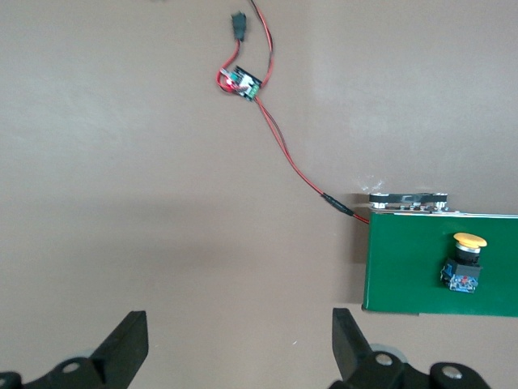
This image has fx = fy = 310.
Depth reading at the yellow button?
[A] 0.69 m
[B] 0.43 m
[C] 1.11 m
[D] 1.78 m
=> B
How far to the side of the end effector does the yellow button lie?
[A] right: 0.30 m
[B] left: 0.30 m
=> A
